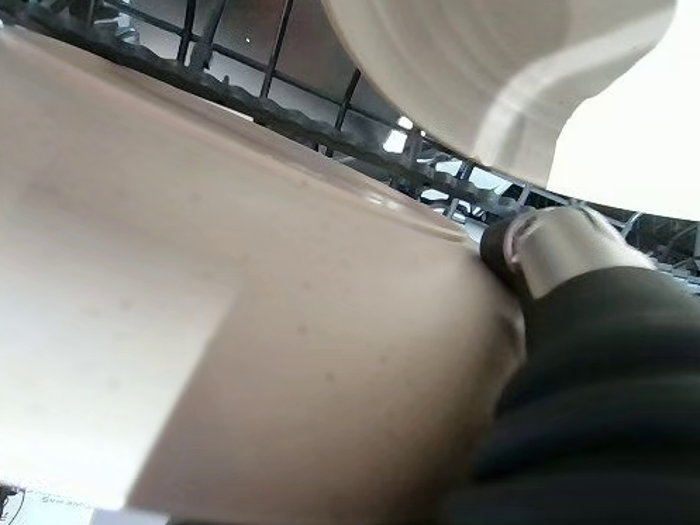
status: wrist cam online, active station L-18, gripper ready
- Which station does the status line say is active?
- The active station is L-18.
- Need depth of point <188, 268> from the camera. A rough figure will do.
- 8 cm.
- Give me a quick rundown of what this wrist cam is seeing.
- A large smooth beige surface, possibly a dish, fills the lower left, with another pale curved piece at the upper right. Behind them is a dark wire rack or grid. A black ribbed part with a lighter tip, likely the gripper, comes in from the lower right.
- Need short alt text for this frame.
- Close-up of pale dishware by a dark wire rack
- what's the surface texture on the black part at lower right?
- Ribbed, with rounded ridges
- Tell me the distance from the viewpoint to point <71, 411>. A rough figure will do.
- 7 cm.
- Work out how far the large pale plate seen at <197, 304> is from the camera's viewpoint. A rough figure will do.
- 8 cm.
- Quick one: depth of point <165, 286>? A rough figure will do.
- 8 cm.
